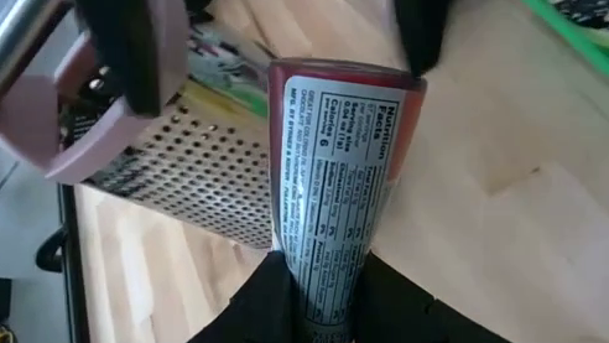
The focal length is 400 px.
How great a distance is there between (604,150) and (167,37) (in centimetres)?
25.0

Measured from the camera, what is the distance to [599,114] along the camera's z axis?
0.819 ft

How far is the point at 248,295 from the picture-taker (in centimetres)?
7.4

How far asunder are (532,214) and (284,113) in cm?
23.1

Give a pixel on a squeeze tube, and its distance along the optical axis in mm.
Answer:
(328,203), 79 mm

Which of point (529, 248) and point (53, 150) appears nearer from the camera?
point (53, 150)

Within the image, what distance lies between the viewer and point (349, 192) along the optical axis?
0.260 feet

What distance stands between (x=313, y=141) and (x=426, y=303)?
0.120ft

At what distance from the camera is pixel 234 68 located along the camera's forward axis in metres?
0.224

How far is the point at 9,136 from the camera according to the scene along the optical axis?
0.197 meters

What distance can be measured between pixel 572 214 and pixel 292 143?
0.231 m

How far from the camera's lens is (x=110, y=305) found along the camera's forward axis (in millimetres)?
493

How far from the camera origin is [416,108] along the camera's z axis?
8.1cm

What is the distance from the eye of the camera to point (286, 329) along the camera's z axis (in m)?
0.063

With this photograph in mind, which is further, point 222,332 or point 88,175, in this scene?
point 88,175

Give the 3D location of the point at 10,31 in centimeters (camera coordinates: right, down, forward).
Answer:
(-12.6, -6.0, 16.7)

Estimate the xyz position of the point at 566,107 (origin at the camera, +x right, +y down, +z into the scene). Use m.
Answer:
(0.165, -0.040, 0.261)

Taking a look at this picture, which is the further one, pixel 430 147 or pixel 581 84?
pixel 430 147
